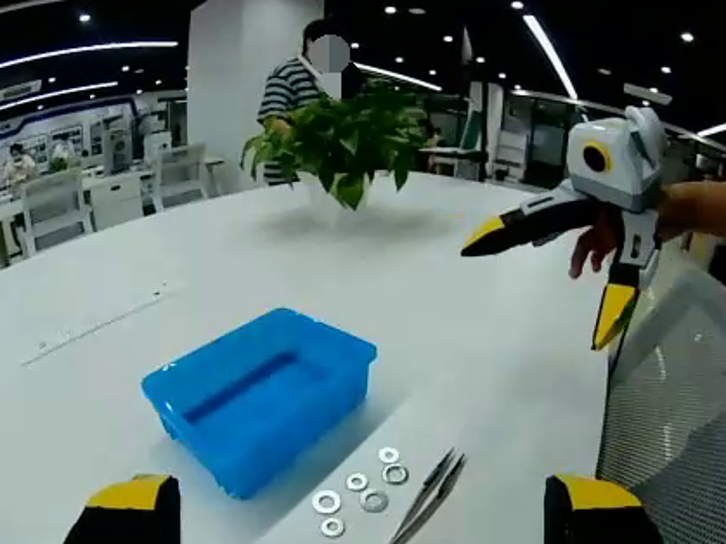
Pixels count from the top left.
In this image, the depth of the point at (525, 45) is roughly 4006 mm.
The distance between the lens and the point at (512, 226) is 296 mm.
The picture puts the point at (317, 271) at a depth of 596 mm.
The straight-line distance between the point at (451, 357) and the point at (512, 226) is 162 mm.
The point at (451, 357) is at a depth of 382 mm.
